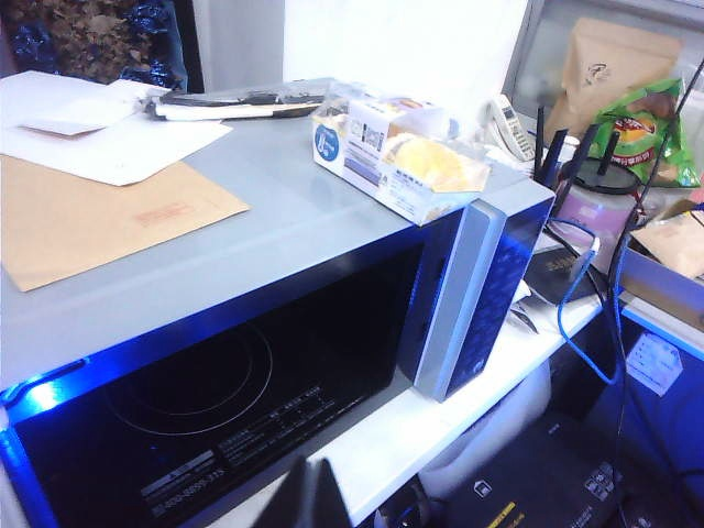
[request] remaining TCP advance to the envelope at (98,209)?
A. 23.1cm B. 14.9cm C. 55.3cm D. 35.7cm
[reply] A
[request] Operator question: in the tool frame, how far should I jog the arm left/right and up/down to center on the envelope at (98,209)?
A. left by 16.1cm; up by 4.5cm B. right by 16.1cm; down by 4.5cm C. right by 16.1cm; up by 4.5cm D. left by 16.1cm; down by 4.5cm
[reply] D
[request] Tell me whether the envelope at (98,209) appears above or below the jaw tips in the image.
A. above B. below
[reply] A
